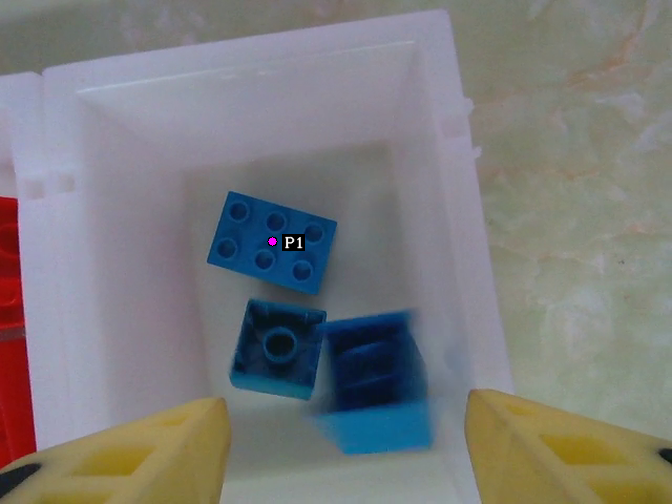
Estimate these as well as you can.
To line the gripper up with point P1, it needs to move 2.9 cm left.
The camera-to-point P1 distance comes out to 16.9 cm.
